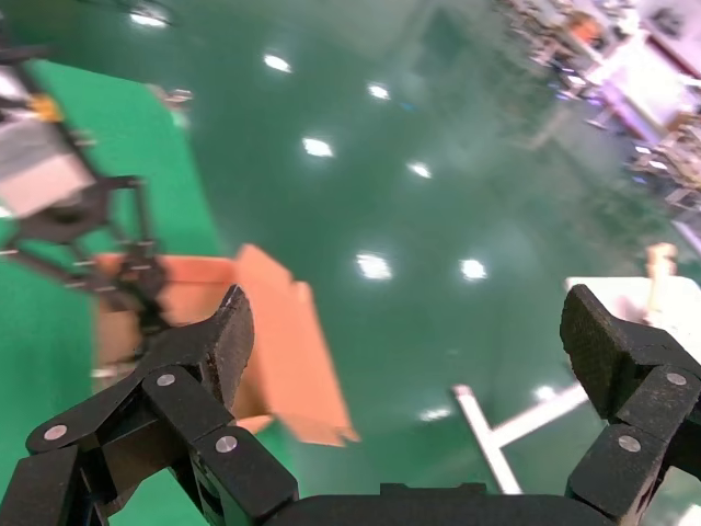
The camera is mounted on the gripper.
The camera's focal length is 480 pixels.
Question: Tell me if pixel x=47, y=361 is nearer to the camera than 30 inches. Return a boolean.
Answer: true

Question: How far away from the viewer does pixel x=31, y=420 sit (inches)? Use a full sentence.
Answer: The distance between the lens and pixel x=31, y=420 is 23 inches.

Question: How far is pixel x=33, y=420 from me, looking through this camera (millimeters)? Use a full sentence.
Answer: From the viewpoint of this photo, pixel x=33, y=420 is 582 millimeters away.

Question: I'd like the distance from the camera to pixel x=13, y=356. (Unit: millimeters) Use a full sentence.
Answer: Looking through the camera, pixel x=13, y=356 is about 619 millimeters away.

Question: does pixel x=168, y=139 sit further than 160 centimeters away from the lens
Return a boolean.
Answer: false

